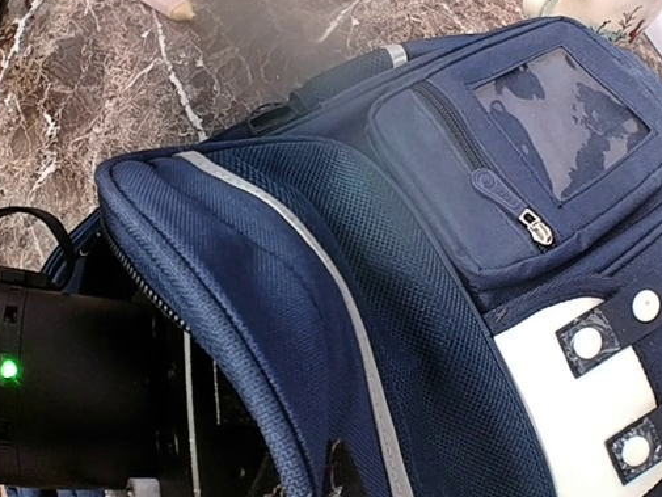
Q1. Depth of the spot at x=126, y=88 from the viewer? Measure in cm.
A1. About 32.6 cm.

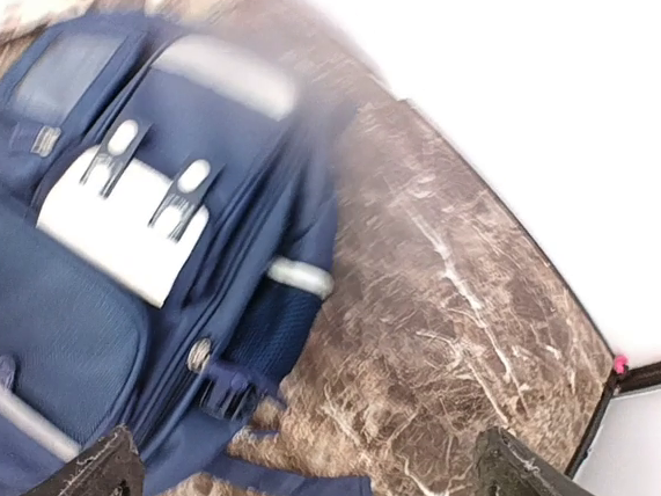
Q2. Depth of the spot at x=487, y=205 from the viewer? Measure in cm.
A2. About 48.1 cm.

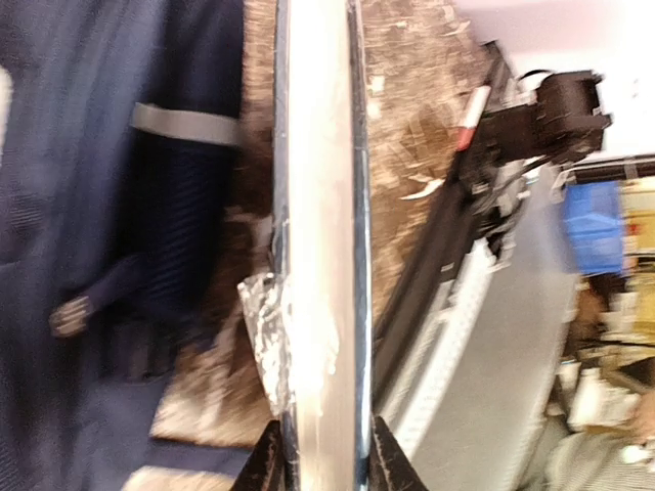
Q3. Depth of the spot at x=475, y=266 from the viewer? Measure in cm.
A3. About 34.8 cm.

